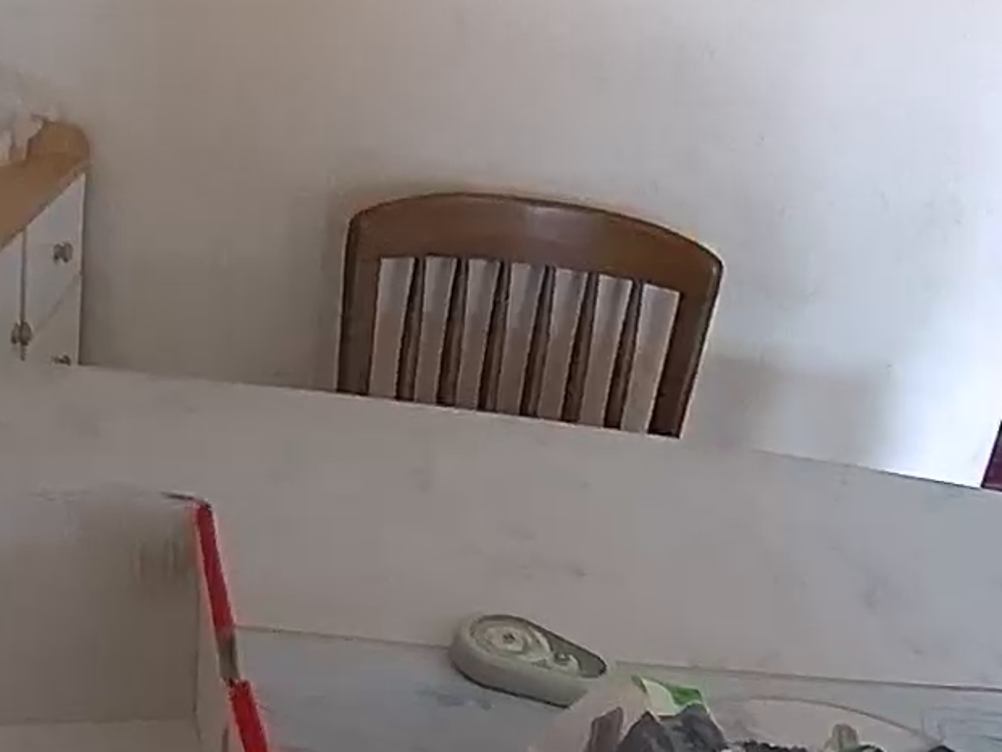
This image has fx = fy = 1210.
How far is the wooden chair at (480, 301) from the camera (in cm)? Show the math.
Real span ≈ 43.7 cm
Opposite edges: (340, 283), (708, 332)
Span in the image = sqrt((708 - 340)^2 + (332 - 283)^2) = 371 px
Depth = focal length * real span / span in the image = 1210 * 43.7 / 371 = 142.5 cm
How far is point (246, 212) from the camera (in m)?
1.41
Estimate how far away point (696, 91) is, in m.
1.38
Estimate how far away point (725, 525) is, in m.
0.76
